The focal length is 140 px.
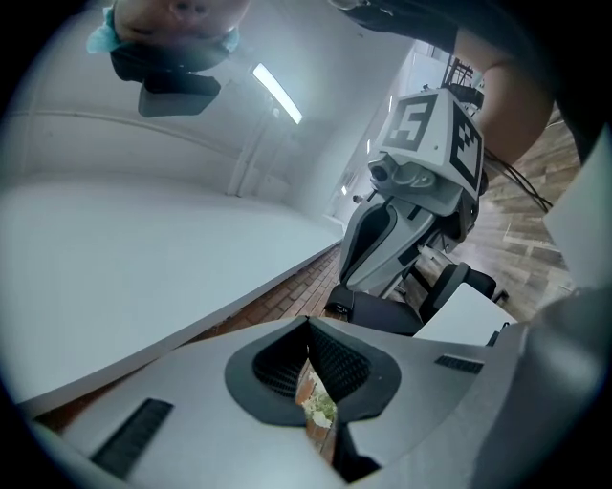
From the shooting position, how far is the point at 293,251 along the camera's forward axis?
1127mm

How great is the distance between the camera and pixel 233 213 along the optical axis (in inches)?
47.15

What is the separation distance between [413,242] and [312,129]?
3803 mm

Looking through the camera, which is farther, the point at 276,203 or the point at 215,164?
the point at 276,203

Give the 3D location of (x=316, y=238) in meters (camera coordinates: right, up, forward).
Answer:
(0.134, 0.104, 1.872)

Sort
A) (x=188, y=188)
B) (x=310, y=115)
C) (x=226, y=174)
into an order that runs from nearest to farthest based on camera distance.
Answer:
(x=188, y=188)
(x=226, y=174)
(x=310, y=115)

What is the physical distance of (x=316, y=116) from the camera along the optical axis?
2.630 metres

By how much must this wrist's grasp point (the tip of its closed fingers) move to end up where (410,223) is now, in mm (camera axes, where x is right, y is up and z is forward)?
(83, 73, -2)

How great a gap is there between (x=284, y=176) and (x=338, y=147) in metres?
1.375

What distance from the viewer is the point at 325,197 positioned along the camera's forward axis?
312.2 cm

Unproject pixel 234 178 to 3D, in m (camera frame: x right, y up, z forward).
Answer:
(-0.915, 0.882, 1.649)

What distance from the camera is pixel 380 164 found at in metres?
0.120

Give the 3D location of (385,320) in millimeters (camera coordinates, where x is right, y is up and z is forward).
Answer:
(463, -431, 718)

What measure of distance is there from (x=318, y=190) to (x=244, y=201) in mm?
1875

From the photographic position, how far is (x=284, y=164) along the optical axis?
9.120 feet

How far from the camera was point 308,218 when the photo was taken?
3090 mm

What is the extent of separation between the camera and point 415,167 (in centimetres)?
9.8

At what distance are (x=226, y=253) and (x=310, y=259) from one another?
0.732m

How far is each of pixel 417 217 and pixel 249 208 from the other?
5.594 feet

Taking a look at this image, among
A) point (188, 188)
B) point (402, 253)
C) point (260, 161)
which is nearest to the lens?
point (402, 253)

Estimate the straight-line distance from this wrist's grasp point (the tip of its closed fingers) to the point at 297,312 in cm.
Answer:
72.2

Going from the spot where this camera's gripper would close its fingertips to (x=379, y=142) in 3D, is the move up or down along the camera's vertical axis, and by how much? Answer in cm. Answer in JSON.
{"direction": "up", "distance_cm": 16.4}

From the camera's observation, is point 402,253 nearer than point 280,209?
Yes

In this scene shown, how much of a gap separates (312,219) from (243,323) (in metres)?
2.860

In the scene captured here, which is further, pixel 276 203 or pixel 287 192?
pixel 287 192

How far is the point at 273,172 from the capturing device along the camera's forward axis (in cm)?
264.2

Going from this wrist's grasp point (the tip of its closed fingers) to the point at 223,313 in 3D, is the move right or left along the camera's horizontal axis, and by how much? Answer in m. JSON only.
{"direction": "left", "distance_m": 0.298}
